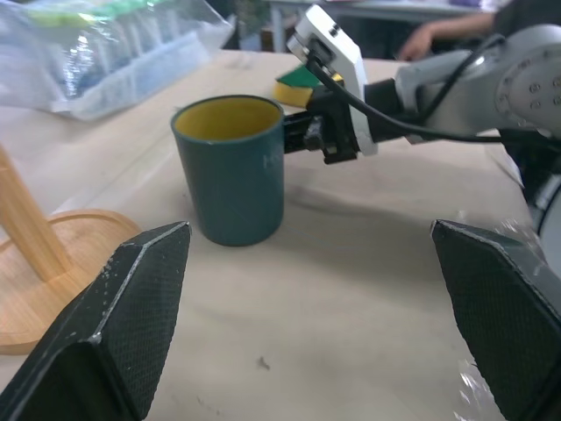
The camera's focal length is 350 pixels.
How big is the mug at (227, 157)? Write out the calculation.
Physical size ≈ 11.4 cm
Endpoints: (227, 96), (227, 246)
Apparent size = 246 - 96 = 150 px
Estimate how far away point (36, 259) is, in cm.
22.3
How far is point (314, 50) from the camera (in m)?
0.227
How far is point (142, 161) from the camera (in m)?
0.370
